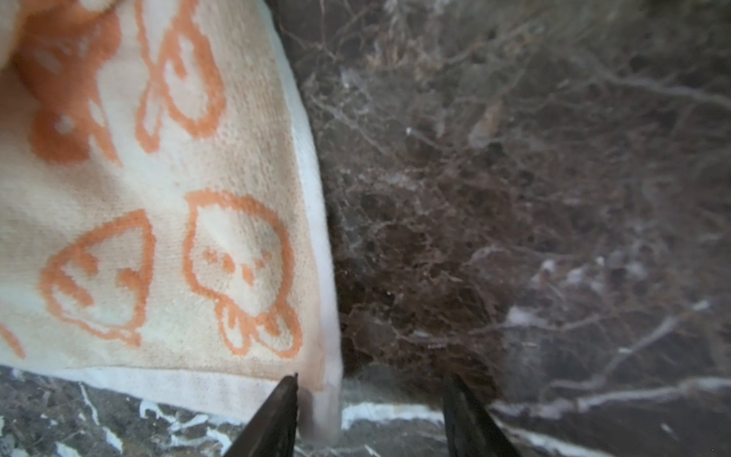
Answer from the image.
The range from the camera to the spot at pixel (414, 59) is 3.1 inches.
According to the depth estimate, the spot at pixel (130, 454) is 5.5 inches from the camera.
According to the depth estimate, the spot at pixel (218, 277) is 4.0 inches from the camera.
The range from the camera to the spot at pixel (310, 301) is 3.9 inches.
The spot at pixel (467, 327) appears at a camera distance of 3.5 inches.
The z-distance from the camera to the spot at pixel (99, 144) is 3.9 inches.
